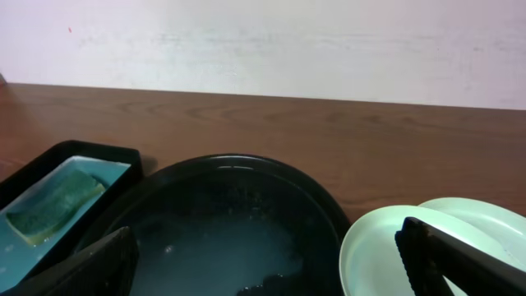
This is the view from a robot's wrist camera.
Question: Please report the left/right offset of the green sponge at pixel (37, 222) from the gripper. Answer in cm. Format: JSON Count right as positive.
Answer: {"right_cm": -31.1}

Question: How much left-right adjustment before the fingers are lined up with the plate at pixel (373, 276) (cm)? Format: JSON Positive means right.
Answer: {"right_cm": 12.4}

